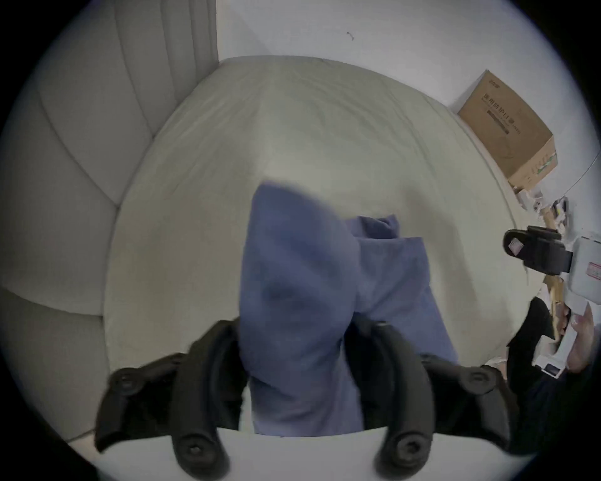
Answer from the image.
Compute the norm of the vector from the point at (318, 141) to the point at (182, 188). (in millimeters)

approx. 205 mm

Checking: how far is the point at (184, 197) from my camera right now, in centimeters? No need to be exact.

approx. 18 cm

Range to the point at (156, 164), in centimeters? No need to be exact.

approx. 20 cm

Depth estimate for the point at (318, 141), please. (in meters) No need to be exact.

approx. 0.25 m

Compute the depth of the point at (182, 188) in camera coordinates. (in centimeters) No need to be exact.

approx. 19 cm

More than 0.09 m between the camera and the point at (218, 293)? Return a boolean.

true

